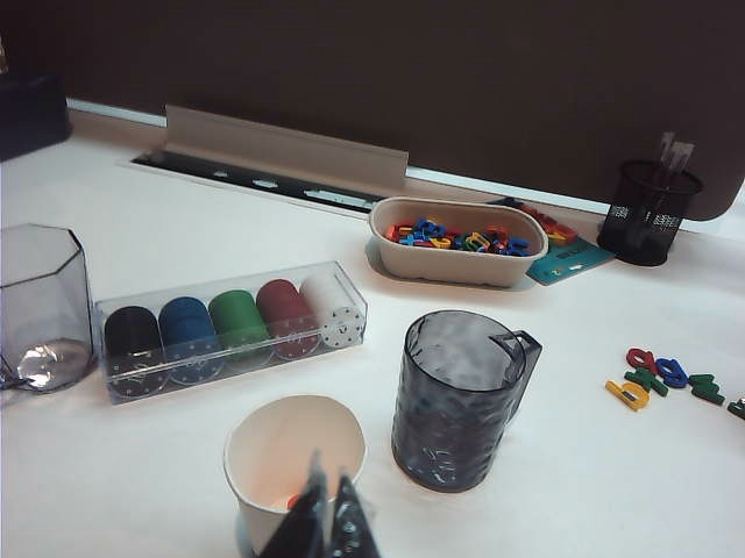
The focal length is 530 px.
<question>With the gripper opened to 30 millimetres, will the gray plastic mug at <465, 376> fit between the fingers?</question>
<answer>no</answer>
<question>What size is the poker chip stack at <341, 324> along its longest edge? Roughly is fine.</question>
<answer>roughly 72 millimetres</answer>
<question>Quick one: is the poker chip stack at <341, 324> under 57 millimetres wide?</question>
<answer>yes</answer>
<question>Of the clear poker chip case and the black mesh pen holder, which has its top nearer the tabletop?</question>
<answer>the clear poker chip case</answer>
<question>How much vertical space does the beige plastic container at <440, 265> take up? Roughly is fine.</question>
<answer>roughly 44 millimetres</answer>
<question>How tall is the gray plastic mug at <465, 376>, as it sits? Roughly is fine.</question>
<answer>roughly 98 millimetres</answer>
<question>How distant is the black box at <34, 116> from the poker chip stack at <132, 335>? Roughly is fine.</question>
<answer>roughly 502 millimetres</answer>
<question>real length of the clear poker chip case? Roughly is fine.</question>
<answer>roughly 203 millimetres</answer>
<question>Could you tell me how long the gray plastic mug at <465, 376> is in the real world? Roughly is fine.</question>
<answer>roughly 119 millimetres</answer>
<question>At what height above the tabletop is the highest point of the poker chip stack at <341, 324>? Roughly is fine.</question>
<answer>roughly 42 millimetres</answer>
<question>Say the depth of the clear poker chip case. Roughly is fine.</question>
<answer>roughly 390 millimetres</answer>
